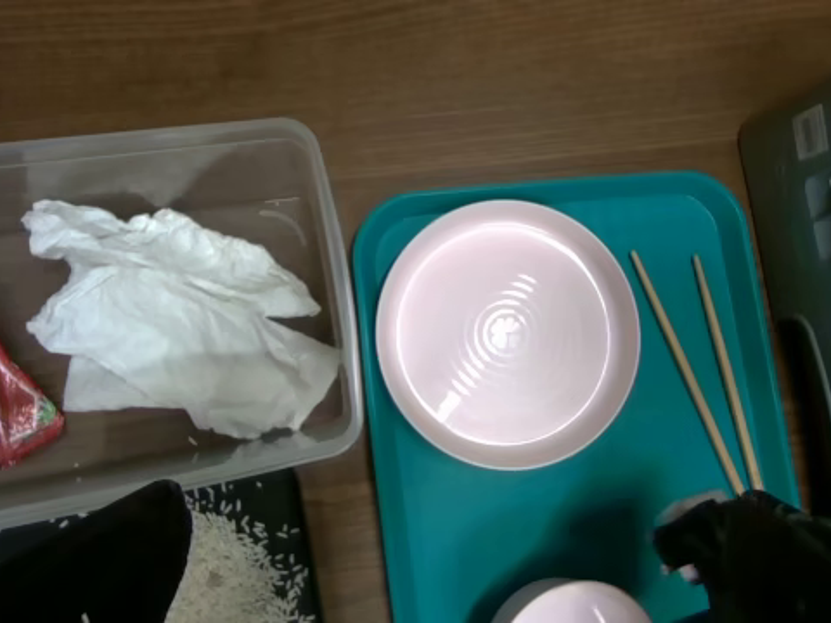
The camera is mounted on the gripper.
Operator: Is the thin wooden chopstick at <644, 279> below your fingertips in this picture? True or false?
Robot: False
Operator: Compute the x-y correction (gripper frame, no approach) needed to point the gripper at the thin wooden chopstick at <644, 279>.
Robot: 0.141 m right, then 0.095 m down
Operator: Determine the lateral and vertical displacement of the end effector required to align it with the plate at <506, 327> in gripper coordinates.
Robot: 0.033 m right, then 0.115 m down
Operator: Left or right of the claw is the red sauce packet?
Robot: Left
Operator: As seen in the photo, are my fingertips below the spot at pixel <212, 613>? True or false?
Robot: False
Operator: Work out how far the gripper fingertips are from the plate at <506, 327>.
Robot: Around 0.312 m
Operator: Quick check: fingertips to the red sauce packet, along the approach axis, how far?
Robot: Around 0.200 m
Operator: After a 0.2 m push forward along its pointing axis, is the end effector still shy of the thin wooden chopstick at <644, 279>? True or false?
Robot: True
